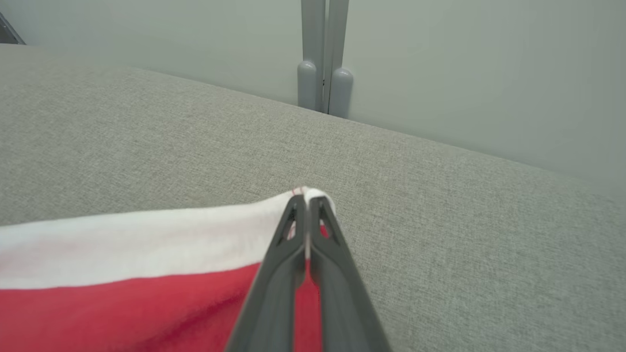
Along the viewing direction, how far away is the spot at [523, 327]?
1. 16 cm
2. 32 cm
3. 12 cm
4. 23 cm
1
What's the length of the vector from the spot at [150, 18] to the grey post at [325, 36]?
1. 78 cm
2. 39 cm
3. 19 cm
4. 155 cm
2
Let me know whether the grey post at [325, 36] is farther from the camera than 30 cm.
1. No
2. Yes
2
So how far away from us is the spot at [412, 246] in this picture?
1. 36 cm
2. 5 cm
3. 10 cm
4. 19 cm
4
